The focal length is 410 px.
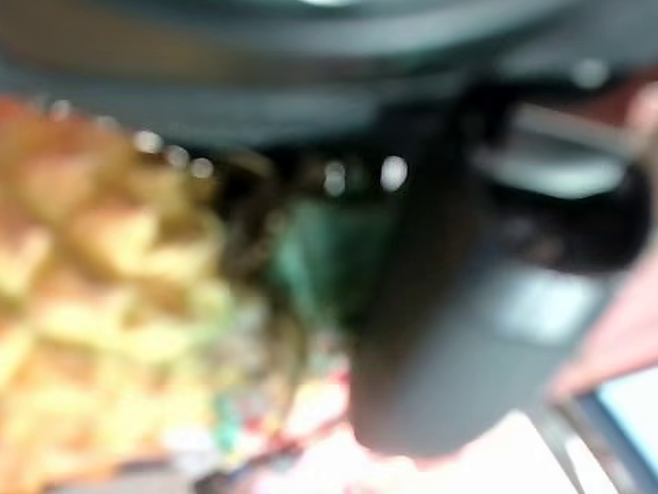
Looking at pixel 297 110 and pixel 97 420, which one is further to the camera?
pixel 97 420

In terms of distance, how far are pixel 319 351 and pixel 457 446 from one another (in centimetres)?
3.2

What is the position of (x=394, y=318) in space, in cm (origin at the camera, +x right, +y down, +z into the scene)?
(1.0, 1.1, 6.0)

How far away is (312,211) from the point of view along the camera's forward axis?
7.6 centimetres

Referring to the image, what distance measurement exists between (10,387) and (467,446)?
0.092 m

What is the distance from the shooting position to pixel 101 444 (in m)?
0.095

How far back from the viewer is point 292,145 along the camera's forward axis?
6.7 cm

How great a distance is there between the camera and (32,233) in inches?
2.94

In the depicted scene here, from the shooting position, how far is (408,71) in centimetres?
4.6

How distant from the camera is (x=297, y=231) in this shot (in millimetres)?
77

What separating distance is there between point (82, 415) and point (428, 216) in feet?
0.289

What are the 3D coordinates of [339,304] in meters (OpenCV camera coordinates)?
(0.002, 0.012, 0.084)

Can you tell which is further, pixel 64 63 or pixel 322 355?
pixel 322 355

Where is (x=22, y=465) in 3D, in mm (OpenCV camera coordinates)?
(-72, 51, 94)

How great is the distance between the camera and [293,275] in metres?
0.082

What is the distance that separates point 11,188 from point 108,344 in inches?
1.36

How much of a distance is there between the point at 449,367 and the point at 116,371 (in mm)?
68

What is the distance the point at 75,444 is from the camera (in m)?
0.095

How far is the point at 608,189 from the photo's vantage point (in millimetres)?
50

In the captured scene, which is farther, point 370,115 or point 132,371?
point 132,371

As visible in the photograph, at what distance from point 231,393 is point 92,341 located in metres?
0.031
